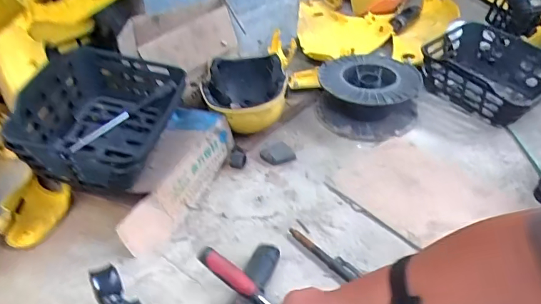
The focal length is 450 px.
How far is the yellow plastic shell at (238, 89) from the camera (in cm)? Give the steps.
Edges: (199, 88), (287, 88)
Physical size ≈ 21.2 cm
Apparent size = 287 - 199 = 88 px
Distance from the camera = focal length · physical size / apparent size = 450 · 21.2 / 88 = 108.4 cm
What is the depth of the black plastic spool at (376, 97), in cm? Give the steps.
Edges: (320, 84), (423, 84)
Physical size ≈ 26.2 cm
Apparent size = 423 - 320 = 103 px
Distance from the camera = focal length · physical size / apparent size = 450 · 26.2 / 103 = 114.5 cm
